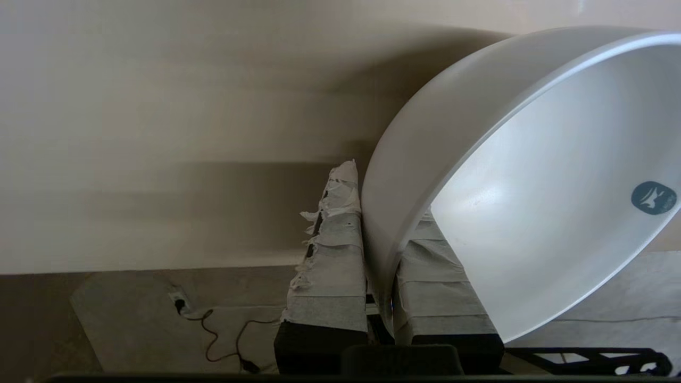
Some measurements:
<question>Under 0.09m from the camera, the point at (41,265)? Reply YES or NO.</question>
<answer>NO.</answer>
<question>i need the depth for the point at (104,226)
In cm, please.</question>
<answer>17cm.</answer>
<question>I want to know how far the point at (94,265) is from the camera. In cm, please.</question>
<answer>18cm.</answer>
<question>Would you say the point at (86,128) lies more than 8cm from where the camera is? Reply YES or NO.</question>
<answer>YES.</answer>
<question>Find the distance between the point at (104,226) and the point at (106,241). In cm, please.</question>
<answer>1cm.</answer>
